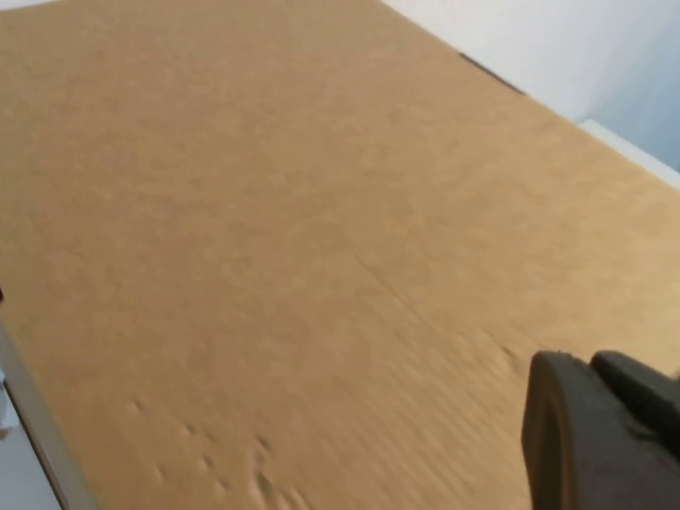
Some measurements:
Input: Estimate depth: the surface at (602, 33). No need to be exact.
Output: About 84 centimetres.
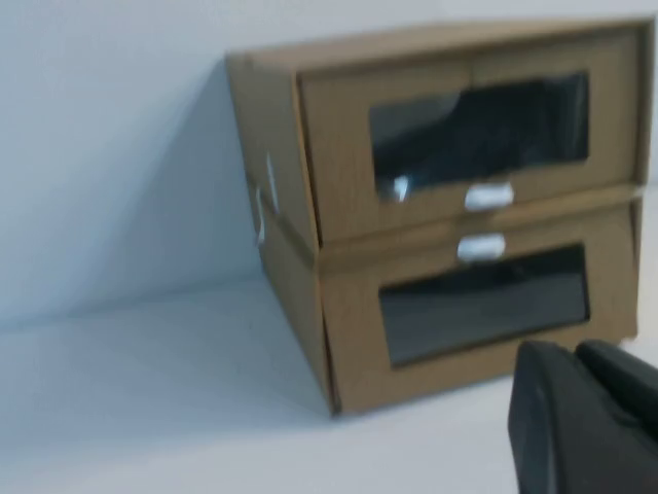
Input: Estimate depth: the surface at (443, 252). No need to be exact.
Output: About 49 centimetres.
